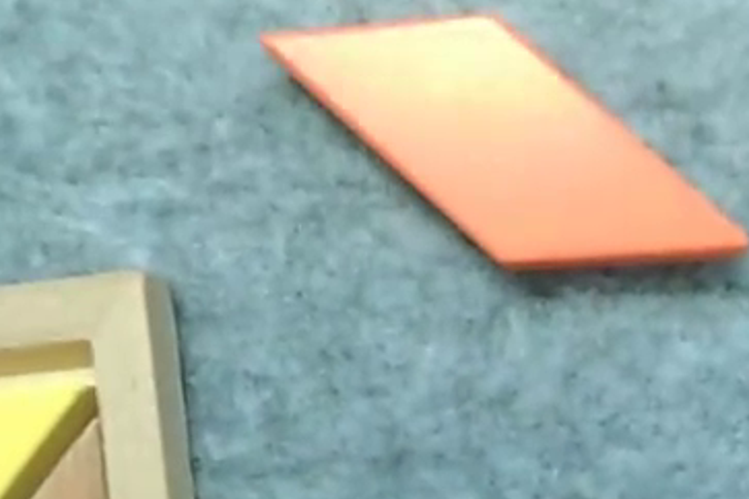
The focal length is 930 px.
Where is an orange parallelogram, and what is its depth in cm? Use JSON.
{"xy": [502, 139], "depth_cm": 13.1}
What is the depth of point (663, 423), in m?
0.138
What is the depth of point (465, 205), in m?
0.132
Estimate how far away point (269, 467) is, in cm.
14.5
